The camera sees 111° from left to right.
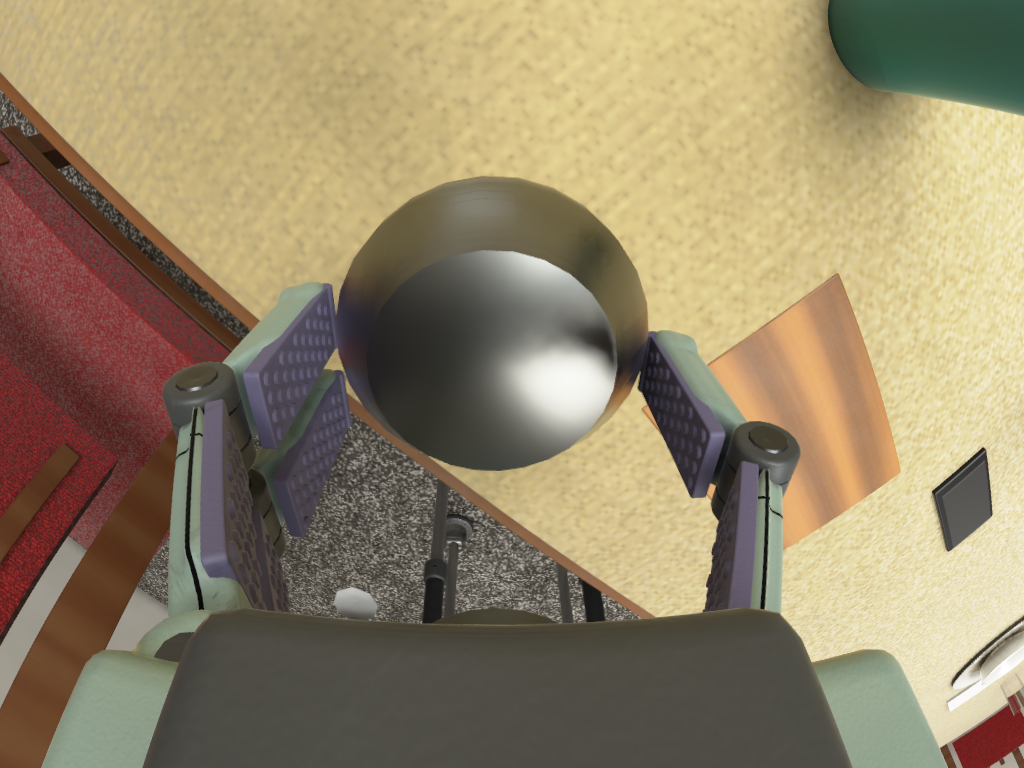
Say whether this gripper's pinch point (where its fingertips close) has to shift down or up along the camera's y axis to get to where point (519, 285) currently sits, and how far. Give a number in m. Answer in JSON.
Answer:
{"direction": "up", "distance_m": 0.020}

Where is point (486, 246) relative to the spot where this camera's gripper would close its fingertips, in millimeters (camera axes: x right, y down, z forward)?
(0, -29, -23)

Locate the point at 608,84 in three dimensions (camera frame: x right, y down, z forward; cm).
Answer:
(4.3, -13.2, 20.6)

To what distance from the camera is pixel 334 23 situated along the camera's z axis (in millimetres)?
186

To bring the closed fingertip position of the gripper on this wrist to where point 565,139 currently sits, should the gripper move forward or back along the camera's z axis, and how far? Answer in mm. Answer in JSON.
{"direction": "forward", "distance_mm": 86}

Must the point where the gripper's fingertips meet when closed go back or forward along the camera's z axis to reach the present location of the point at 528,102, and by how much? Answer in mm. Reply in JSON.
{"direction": "forward", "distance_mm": 77}

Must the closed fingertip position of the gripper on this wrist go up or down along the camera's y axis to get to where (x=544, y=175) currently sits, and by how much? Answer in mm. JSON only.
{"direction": "up", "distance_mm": 94}

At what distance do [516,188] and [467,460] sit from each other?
6.9cm

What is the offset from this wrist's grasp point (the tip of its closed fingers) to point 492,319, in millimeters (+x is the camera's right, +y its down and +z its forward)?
(1, -13, -19)

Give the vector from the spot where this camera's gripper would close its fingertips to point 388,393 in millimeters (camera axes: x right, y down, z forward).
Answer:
(-25, 3, -7)

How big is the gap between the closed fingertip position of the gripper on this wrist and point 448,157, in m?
0.137

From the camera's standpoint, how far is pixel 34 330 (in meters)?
0.490

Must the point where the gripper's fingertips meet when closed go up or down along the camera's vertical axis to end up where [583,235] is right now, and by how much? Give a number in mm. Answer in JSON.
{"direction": "up", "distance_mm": 34}

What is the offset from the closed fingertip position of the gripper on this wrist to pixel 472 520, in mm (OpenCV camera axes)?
(-100, 363, 1240)

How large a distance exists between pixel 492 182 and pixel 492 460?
0.070m

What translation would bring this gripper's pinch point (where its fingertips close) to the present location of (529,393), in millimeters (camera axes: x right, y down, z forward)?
(9, 3, -10)

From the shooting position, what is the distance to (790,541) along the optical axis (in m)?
0.364

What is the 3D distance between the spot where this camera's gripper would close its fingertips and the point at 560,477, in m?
0.198

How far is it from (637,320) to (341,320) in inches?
2.97

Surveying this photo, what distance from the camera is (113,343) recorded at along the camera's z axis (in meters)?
0.507
